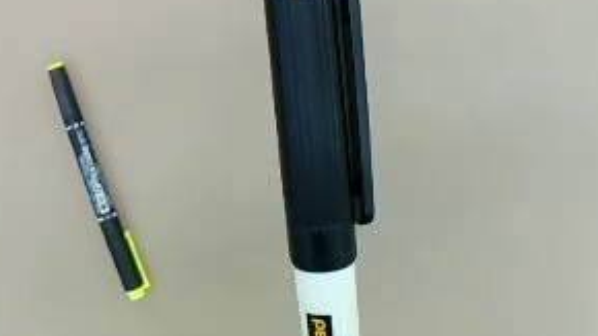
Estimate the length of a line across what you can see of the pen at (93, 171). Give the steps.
Physical size ≈ 13.4 cm
Edges: (52, 64), (141, 297)
Size in the image = √((141 - 52)² + (297 - 64)²) = 249 px
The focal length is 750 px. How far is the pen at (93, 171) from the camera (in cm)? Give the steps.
Distance = focal length · physical size / size in the image = 750 · 13.4 / 249 = 40.4 cm
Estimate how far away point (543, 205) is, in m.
0.379
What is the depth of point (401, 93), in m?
0.369
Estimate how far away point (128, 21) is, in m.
0.369
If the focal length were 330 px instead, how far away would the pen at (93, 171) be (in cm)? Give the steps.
Distance = focal length · physical size / size in the image = 330 · 13.4 / 249 = 17.8 cm
